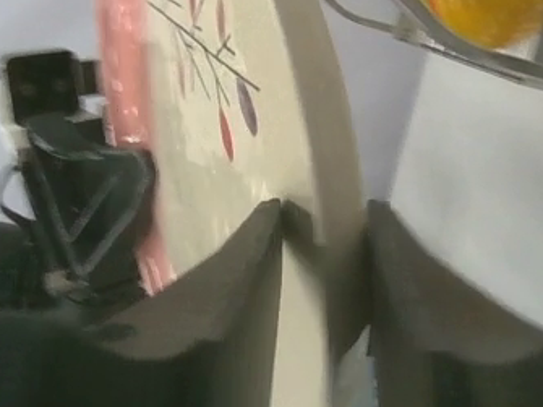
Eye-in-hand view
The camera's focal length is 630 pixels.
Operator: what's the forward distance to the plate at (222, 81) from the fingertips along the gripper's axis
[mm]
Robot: 45 millimetres.
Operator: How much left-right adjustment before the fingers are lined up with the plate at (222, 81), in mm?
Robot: Left 29 millimetres.
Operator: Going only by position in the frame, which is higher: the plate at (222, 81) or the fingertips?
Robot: The plate at (222, 81).
